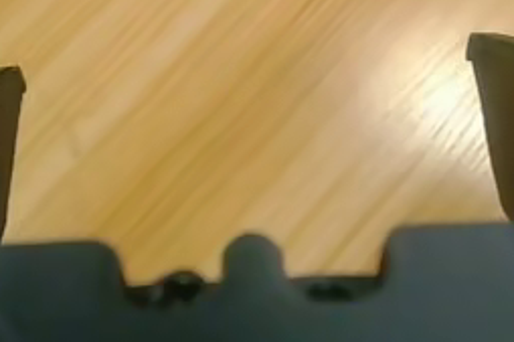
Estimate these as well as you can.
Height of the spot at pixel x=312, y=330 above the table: 22.6 centimeters
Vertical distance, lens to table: 27.9 centimeters
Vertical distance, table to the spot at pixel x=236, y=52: 0.0 centimeters
